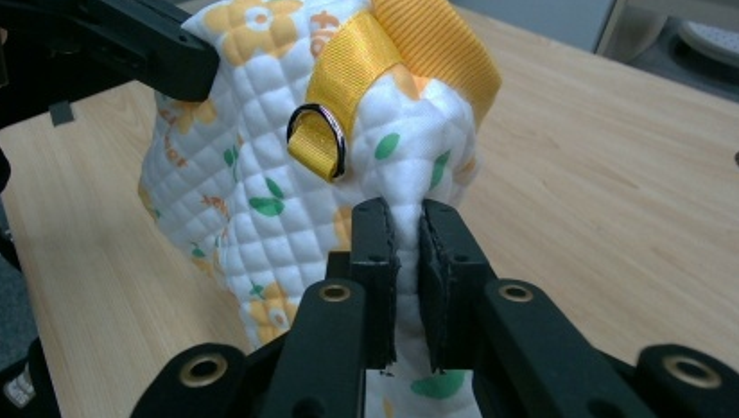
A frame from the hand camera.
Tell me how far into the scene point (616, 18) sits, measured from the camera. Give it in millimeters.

about 1210 mm

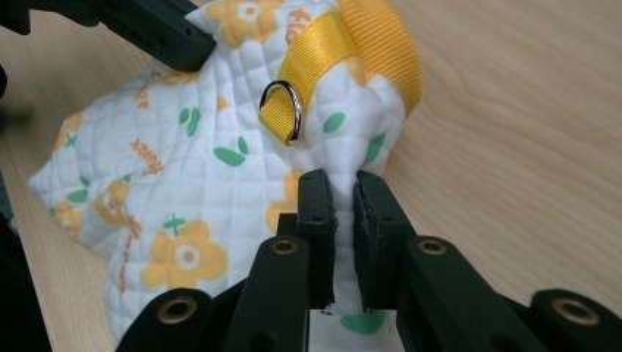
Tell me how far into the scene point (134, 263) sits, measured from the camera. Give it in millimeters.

about 96 mm

